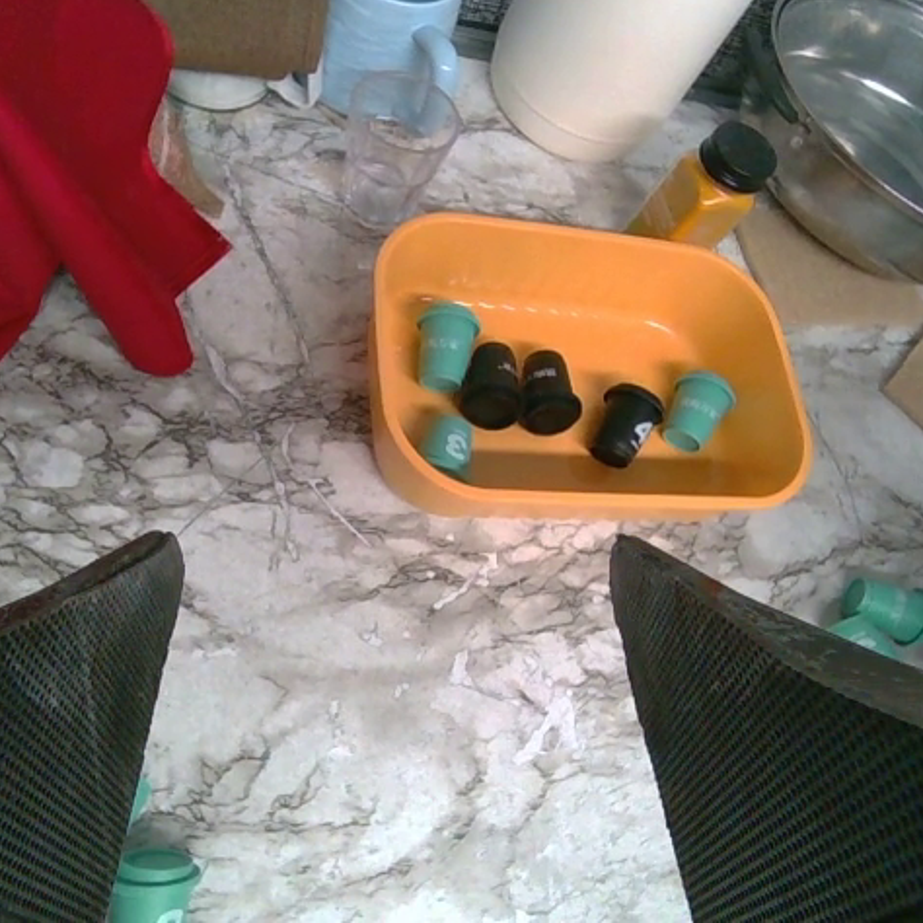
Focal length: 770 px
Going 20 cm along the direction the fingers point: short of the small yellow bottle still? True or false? True
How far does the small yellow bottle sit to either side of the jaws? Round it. Looks like 19 cm right.
